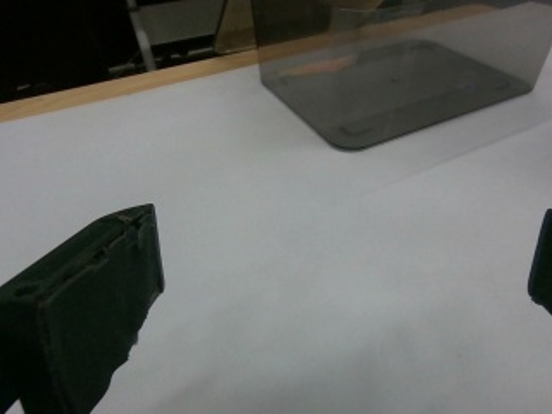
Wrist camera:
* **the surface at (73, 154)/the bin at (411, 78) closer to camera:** The bin at (411, 78).
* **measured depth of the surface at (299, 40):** 272 millimetres.
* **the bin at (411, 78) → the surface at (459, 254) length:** 130 millimetres.
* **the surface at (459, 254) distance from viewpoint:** 200 millimetres.
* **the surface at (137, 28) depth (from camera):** 1500 millimetres.
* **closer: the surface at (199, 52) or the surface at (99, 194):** The surface at (99, 194).
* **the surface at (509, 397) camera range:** 144 millimetres.
